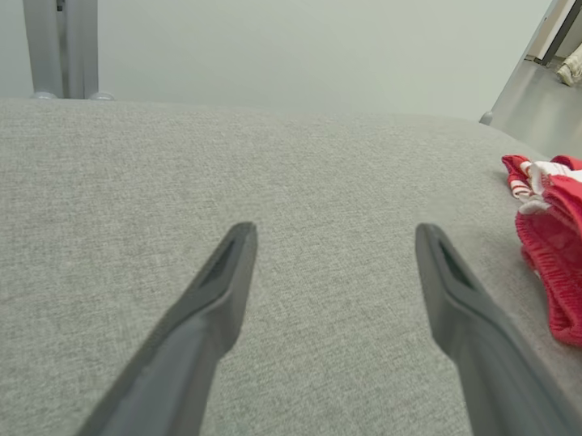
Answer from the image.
Say how much deeper the grey post at x=48, y=17 sits than the table at x=48, y=218.
The additional distance from the camera to the grey post at x=48, y=17, beyond the table at x=48, y=218, is 305 mm.

Say how much deeper the point at x=371, y=9 sits than the point at x=27, y=44.
The additional distance from the camera to the point at x=371, y=9, beyond the point at x=27, y=44, is 177 mm.

Say how much deeper the point at x=559, y=178 sits than the point at x=238, y=395.
The additional distance from the camera to the point at x=559, y=178, beyond the point at x=238, y=395, is 82 mm.

Say how much deeper the point at x=440, y=129 sits than the point at x=290, y=209.
The additional distance from the camera to the point at x=440, y=129, beyond the point at x=290, y=209, is 213 mm.

Can you tell how far the point at x=108, y=188 is from the camera?
The camera is separated from the point at x=108, y=188 by 213 mm.

What's the 3D distance the grey post at x=48, y=17 to the point at x=440, y=129?
The straight-line distance between the grey post at x=48, y=17 and the point at x=440, y=129 is 495 mm.

How distant is the point at x=371, y=9 from the table at x=48, y=218?
The direct distance between the table at x=48, y=218 and the point at x=371, y=9 works out to 662 mm.

Distance between the point at x=27, y=44 and the point at x=559, y=178 please
The vector from the point at x=27, y=44 to the point at x=559, y=178 has a length of 590 mm.

